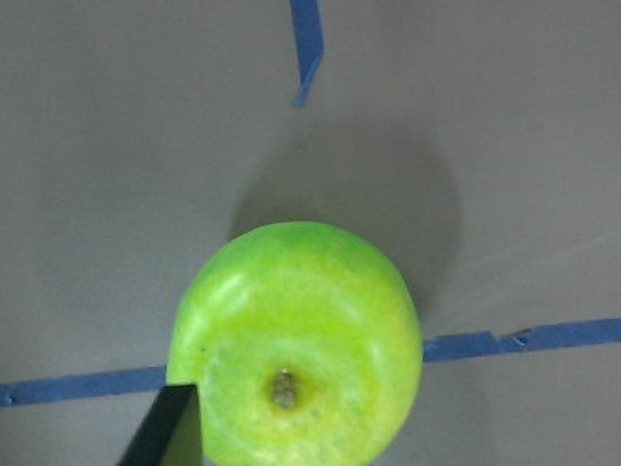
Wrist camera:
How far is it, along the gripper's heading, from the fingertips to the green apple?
Approximately 1.8 inches.
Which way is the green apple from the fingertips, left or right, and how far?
Left 1.1 inches.
